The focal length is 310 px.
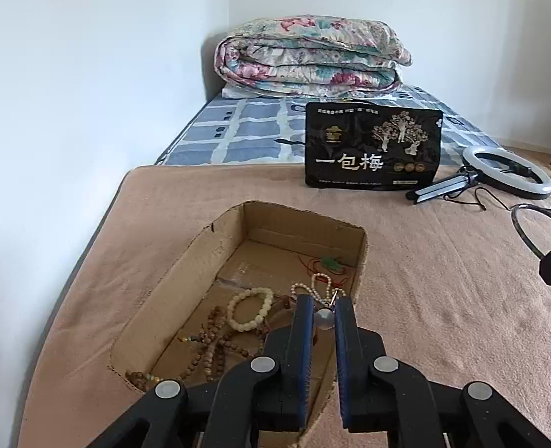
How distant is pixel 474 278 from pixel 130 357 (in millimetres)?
412

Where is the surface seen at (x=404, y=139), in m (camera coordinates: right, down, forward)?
(0.212, -0.144, 0.467)

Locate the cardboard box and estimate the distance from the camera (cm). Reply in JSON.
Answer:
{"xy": [201, 257], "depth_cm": 33.7}

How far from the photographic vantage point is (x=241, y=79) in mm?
1034

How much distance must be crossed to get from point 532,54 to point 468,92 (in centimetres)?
59.8

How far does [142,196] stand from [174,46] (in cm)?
49.1

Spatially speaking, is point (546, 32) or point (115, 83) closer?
point (115, 83)

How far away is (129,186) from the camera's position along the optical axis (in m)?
0.525

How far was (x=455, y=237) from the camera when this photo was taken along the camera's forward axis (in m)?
0.412

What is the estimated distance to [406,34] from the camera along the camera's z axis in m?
1.293

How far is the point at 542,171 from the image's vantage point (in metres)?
0.554

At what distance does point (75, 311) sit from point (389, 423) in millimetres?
388

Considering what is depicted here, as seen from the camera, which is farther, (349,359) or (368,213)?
(368,213)

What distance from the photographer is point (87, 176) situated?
1.398 ft

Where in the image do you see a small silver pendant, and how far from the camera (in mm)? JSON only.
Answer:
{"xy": [323, 319], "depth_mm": 122}

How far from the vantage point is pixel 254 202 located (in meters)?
0.382

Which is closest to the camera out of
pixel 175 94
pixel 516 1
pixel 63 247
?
pixel 63 247

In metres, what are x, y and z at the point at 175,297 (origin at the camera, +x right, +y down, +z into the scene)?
(-0.104, 0.074, 0.297)

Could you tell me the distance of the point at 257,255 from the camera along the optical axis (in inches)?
15.34
